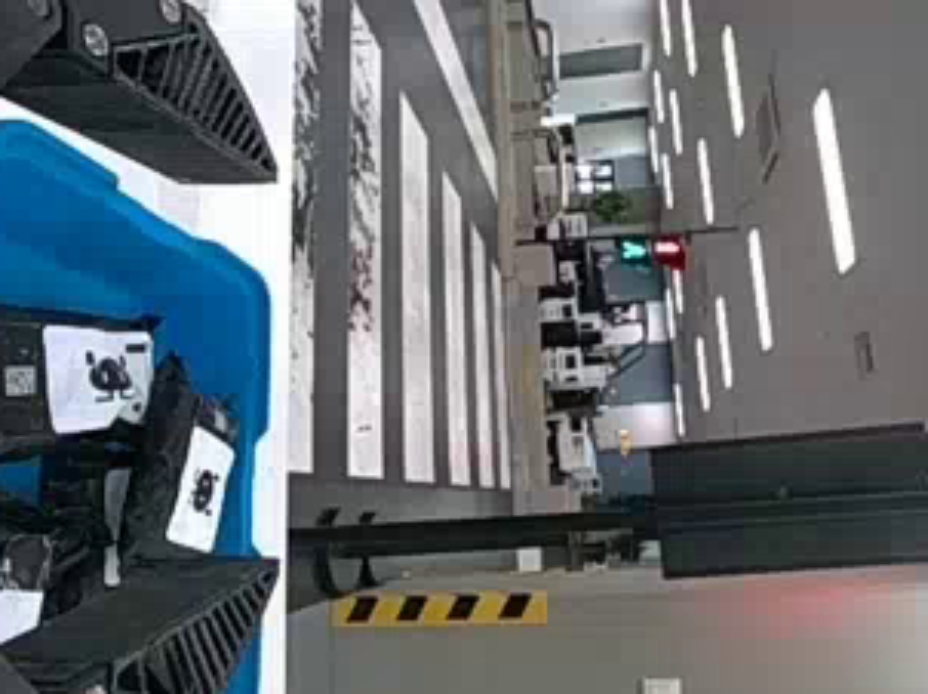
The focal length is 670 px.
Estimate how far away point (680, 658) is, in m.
2.241
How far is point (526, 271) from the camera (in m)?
7.241
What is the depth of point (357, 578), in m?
2.640
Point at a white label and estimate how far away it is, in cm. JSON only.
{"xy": [201, 499], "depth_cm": 39.2}
